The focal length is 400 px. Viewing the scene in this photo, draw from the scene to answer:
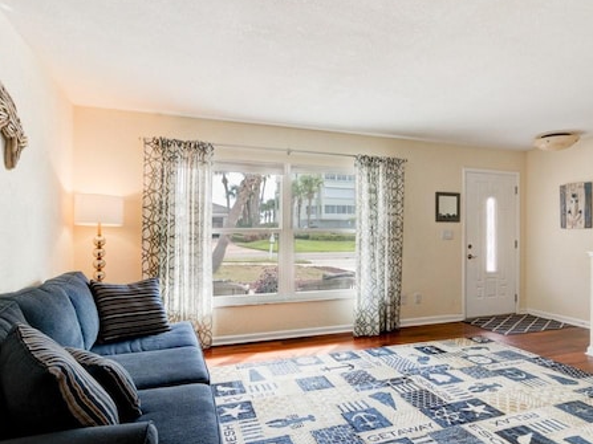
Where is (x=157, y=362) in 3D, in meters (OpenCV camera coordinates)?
(-0.79, 0.81, 2.39)

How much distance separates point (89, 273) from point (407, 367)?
123 inches

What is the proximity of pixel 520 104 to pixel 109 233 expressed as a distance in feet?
13.6

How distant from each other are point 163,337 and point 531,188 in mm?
5390

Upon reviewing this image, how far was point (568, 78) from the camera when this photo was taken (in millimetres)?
3008

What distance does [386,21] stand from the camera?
2.27 m

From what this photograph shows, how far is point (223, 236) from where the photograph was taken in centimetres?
448

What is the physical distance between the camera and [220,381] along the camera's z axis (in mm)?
3306

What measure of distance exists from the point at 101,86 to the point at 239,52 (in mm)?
1453

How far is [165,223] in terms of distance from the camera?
162 inches

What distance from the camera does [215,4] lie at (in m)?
2.19

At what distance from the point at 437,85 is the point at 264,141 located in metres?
2.01

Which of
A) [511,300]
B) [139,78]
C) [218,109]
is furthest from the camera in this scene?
[511,300]

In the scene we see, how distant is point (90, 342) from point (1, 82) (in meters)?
1.57

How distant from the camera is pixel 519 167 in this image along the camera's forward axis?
18.9 ft

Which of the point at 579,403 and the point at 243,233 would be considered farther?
the point at 243,233

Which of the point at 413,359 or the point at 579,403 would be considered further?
the point at 413,359

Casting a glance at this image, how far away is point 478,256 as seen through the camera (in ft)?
18.1

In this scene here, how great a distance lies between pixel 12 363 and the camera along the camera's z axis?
1.35 m

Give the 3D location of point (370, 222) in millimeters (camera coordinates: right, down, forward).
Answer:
(894, -2, 4719)

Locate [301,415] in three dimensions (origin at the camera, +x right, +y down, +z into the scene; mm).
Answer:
(42, 1276, 2655)

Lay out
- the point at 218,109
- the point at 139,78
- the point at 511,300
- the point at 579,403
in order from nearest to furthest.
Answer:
the point at 579,403 → the point at 139,78 → the point at 218,109 → the point at 511,300

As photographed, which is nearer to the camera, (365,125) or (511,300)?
(365,125)
